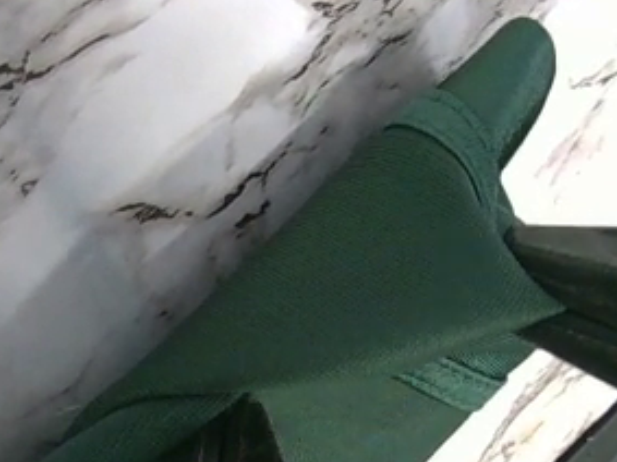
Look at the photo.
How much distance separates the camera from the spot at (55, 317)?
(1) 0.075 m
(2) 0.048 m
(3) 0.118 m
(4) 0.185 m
3
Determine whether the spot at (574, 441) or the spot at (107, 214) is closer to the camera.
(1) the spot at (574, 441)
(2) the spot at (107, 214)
2
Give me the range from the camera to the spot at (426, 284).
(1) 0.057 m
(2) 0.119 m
2
